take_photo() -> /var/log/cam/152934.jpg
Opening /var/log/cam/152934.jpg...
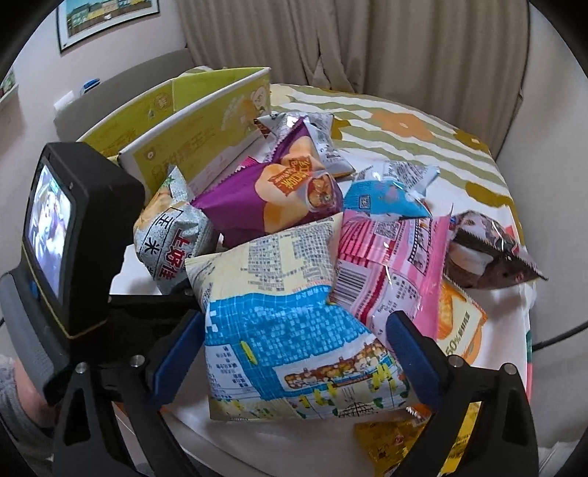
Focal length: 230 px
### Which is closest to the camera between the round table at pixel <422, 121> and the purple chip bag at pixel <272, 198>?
the purple chip bag

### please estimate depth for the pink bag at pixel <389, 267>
11.5 cm

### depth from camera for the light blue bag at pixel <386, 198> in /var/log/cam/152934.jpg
17.7 cm

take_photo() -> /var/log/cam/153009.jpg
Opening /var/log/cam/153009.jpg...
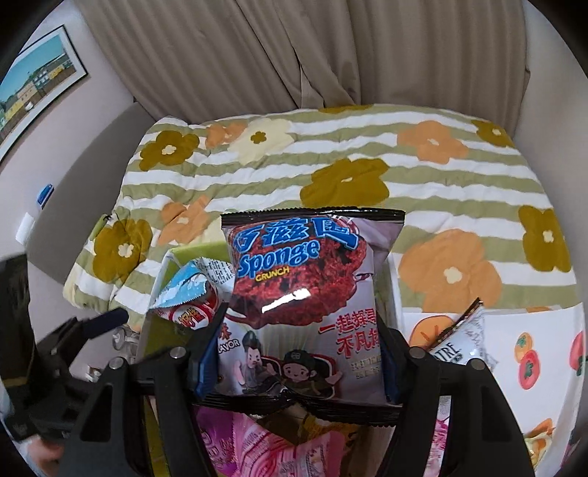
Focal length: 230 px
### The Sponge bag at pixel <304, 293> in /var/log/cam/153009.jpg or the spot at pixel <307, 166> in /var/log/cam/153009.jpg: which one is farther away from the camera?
the spot at pixel <307, 166> in /var/log/cam/153009.jpg

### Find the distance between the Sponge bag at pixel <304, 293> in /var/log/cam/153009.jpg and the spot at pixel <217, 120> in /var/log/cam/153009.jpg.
122.3 cm

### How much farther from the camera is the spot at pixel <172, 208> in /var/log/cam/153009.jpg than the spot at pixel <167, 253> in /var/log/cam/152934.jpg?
55.6 cm

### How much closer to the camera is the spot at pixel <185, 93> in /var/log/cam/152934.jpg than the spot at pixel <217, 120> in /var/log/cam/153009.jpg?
66.8 cm

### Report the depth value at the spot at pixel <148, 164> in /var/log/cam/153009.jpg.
75.5 cm

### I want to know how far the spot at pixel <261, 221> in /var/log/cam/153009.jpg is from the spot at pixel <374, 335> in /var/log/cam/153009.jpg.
7.1 cm

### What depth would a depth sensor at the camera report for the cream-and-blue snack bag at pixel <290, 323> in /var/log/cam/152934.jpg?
8.9 cm

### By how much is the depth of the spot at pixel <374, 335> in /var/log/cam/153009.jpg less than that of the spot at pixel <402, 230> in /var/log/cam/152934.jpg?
4.6 cm

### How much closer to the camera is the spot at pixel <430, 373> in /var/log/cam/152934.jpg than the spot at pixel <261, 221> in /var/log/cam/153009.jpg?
4.6 cm

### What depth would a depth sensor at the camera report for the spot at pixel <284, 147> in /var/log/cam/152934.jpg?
15.1 cm

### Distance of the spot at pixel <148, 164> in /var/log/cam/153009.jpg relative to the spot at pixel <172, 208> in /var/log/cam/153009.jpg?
29.2 cm

